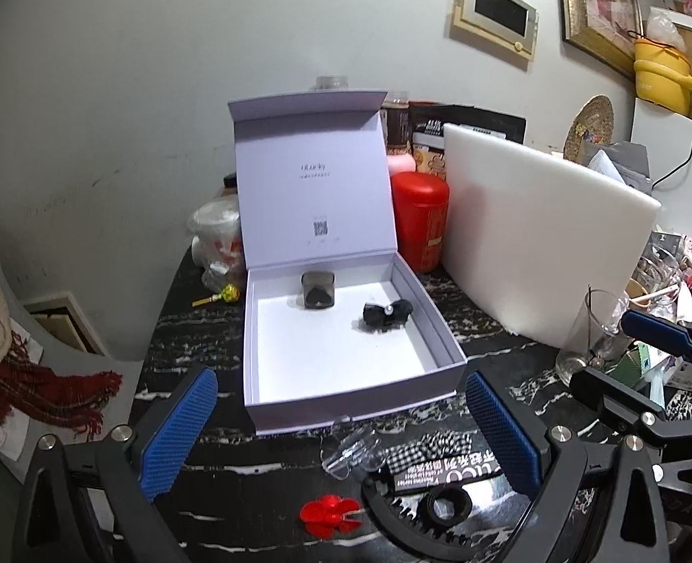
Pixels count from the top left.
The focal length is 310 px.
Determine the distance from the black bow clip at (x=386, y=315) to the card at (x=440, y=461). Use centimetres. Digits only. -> 19.8
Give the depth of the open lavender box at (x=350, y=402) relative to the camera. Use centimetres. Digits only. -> 27.8
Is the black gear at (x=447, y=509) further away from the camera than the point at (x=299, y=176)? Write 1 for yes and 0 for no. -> 0
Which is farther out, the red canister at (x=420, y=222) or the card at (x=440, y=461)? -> red canister
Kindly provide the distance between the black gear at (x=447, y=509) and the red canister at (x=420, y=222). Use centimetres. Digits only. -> 37.9
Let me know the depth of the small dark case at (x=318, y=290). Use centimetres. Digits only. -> 41.9
